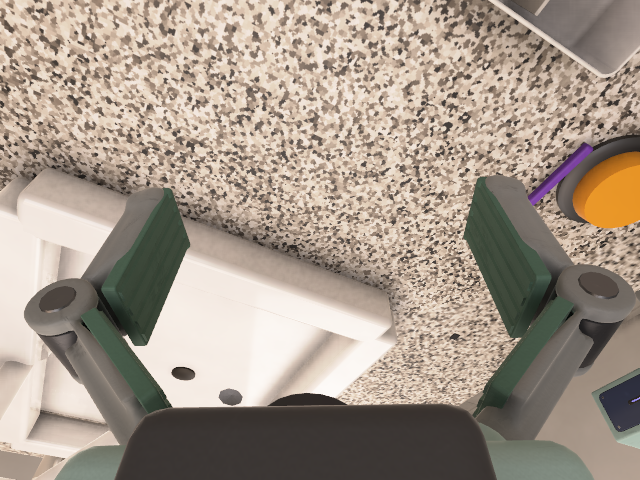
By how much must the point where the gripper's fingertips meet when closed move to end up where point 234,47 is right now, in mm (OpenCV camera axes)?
(-76, -158, 216)

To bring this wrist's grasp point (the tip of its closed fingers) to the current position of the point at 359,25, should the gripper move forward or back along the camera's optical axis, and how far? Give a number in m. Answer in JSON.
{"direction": "forward", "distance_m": 0.204}

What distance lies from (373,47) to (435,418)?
0.368 meters

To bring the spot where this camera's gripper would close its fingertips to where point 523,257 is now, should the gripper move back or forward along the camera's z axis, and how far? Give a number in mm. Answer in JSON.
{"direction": "back", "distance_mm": 37}

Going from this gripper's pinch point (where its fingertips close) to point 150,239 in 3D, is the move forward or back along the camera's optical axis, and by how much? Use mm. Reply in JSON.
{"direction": "back", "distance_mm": 23}

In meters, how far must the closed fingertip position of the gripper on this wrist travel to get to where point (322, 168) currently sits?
0.304

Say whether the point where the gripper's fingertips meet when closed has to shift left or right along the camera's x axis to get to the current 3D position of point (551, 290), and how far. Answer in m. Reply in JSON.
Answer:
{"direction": "right", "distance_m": 0.056}

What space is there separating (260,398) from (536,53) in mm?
680

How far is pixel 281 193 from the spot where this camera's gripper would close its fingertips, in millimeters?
324

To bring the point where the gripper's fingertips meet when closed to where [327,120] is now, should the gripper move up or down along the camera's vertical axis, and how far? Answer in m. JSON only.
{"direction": "up", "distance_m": 0.108}

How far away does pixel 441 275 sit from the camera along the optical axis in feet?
1.772

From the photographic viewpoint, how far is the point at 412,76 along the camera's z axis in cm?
36.8

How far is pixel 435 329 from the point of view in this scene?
0.619m

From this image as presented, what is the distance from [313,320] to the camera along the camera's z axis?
50.9cm

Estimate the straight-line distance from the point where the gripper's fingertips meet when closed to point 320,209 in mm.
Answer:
333

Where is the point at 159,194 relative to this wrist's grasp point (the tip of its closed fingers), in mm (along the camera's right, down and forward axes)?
(-51, -4, -11)

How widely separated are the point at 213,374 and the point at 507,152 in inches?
22.52

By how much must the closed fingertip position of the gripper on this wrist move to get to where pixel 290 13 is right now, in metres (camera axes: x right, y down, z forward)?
(-0.026, -0.178, 0.199)

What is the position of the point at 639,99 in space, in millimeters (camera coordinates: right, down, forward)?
(302, -133, 381)

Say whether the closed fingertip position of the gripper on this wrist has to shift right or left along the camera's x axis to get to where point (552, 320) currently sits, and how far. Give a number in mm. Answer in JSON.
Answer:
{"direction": "right", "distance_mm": 47}
